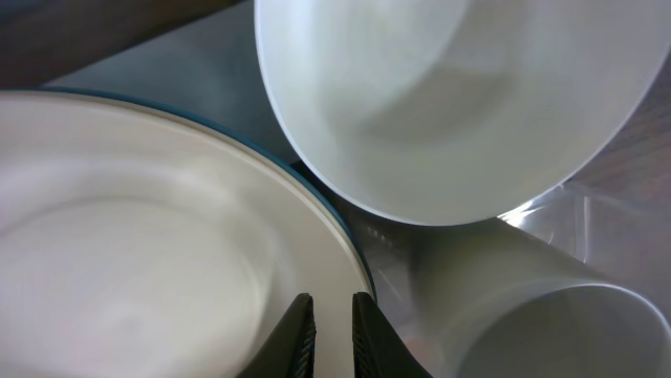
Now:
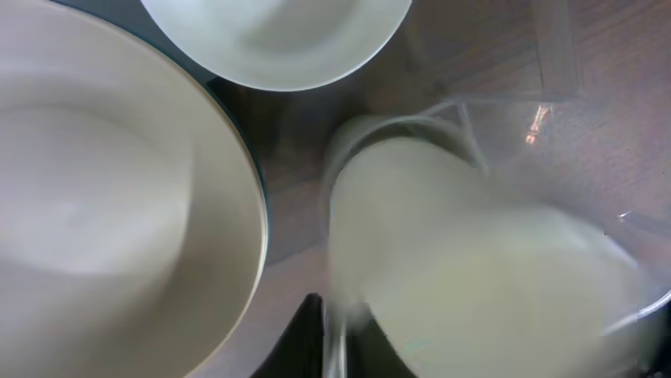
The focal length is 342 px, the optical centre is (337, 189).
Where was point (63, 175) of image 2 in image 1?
[118, 275]
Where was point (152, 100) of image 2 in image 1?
[243, 202]
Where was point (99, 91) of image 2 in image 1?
[174, 185]
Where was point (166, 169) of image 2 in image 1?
[241, 268]
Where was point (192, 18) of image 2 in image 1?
[311, 108]
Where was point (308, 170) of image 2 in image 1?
[396, 256]
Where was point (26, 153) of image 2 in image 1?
[77, 251]
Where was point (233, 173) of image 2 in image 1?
[336, 296]
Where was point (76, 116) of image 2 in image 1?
[140, 208]
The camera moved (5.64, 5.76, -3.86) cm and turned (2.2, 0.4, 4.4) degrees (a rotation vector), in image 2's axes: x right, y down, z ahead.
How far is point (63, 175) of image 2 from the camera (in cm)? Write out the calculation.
Same point in image 1: (118, 275)
Lens distortion: small
With the camera's turn undone = (118, 275) rotated by (-2.2, -0.4, -4.4) degrees = (120, 307)
Parallax in y = 307 - 175 = 132 px
Pixels from centre = 307 - 189 = 118 px
Depth = (focal length * move down - pixels from centre * move ahead) / parallax = (342 * 5.76 - 118 * (-3.86)) / 132 = (1969.92 - (-455.48)) / 132 = 2425.4 / 132 = 18.4 cm
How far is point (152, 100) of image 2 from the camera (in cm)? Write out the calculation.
Same point in image 1: (243, 202)
Lens distortion: small
With the camera's turn undone = (243, 202) rotated by (-2.2, -0.4, -4.4) degrees = (242, 223)
Parallax in y = 223 - 100 = 123 px
Pixels from centre = 223 - 189 = 34 px
Depth = (focal length * move down - pixels from centre * move ahead) / parallax = (342 * 5.76 - 34 * (-3.86)) / 123 = (1969.92 - (-131.24)) / 123 = 2101.16 / 123 = 17.1 cm
